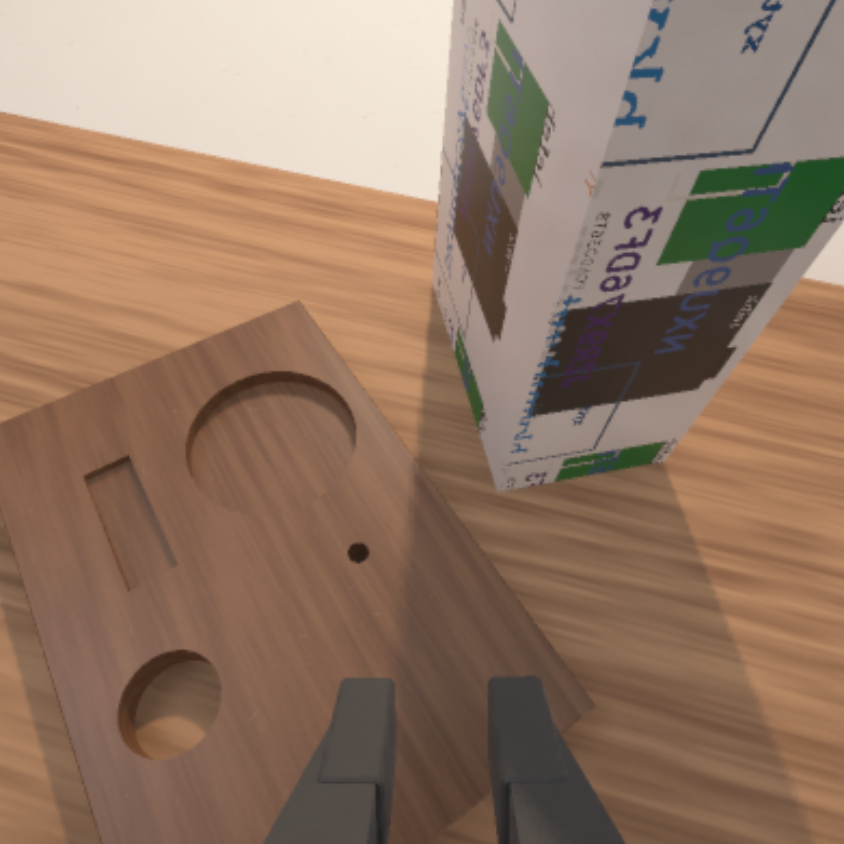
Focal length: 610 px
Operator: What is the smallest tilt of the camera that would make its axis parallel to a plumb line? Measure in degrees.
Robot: 33°
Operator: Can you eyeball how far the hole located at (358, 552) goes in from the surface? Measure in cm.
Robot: 0.9 cm
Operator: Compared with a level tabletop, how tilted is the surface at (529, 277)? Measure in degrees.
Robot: 90°
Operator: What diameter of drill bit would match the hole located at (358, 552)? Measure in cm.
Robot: 0.6 cm
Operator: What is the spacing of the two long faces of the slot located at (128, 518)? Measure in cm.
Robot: 1.3 cm
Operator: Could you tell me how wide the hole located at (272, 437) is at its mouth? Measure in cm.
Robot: 5.2 cm
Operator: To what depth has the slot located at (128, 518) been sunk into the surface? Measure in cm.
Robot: 0.3 cm
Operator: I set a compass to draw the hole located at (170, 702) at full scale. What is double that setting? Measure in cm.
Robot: 2.4 cm
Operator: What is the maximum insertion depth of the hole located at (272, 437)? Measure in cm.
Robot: 0.6 cm
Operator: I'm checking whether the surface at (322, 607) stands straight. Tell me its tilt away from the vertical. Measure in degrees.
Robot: 90°
